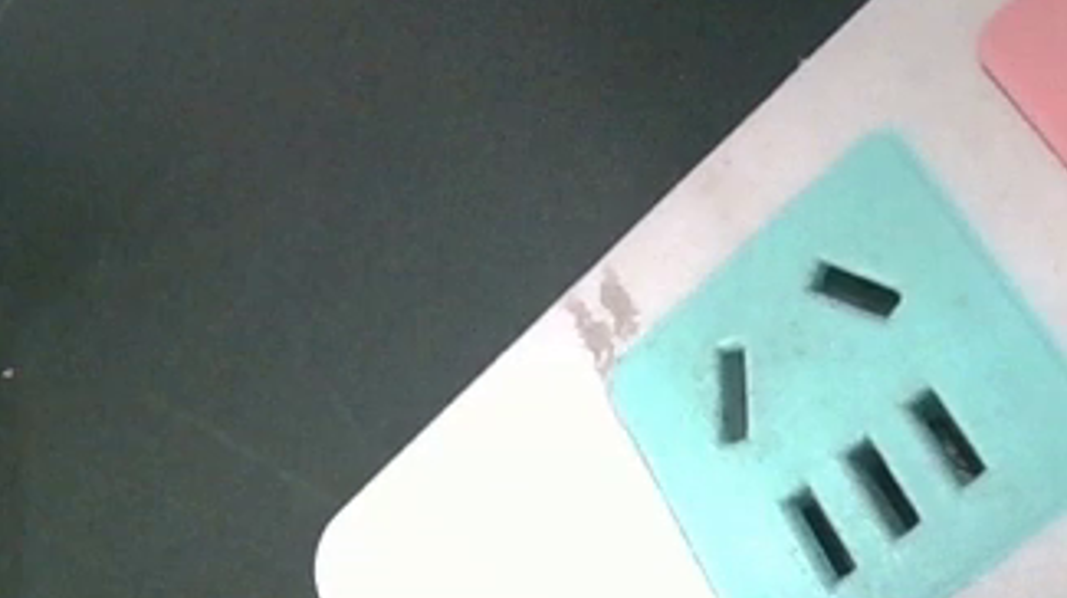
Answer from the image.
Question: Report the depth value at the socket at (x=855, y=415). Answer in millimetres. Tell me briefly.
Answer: About 99 millimeters.

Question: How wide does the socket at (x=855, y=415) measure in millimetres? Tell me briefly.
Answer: I'd say 33 millimeters.

